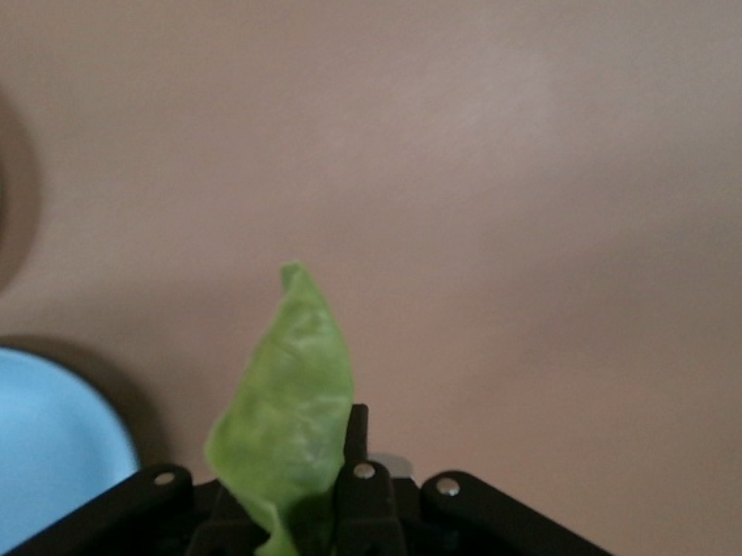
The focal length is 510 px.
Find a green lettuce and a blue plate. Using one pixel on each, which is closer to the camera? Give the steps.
Green lettuce: pixel (275, 448), depth ≈ 10.5 cm
Blue plate: pixel (39, 444), depth ≈ 33.6 cm
Comparison: 10.5 < 33.6
Closer: green lettuce
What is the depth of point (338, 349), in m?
0.119
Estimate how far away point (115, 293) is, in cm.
34.3
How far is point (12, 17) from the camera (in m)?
0.322
